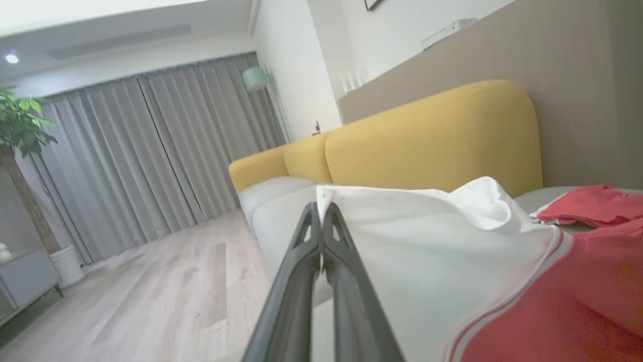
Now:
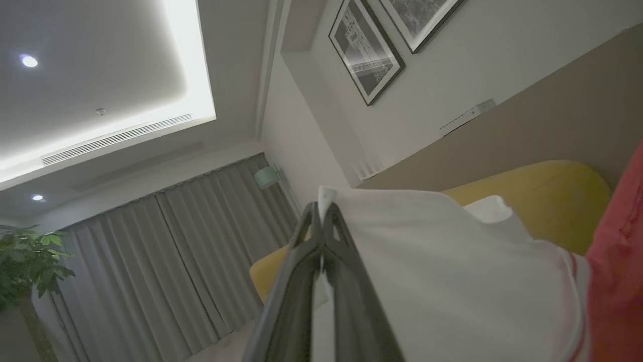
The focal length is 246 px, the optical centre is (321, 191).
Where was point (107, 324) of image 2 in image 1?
[91, 196]
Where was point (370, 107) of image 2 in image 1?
[370, 13]
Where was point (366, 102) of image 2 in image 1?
[367, 7]
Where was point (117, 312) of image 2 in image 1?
[100, 187]
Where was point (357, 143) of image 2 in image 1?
[351, 53]
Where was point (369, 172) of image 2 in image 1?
[355, 84]
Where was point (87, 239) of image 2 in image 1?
[67, 111]
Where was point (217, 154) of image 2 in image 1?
[206, 44]
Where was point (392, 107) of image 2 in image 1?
[391, 17]
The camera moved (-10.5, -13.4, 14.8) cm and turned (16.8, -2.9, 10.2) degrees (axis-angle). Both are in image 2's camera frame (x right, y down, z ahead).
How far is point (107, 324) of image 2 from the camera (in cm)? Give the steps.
Same point in image 1: (91, 196)
Lens distortion: too large to triangulate
Depth ~ 266.9 cm
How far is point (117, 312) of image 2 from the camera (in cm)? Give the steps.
Same point in image 1: (100, 187)
Lens distortion: too large to triangulate
Depth ~ 272.6 cm
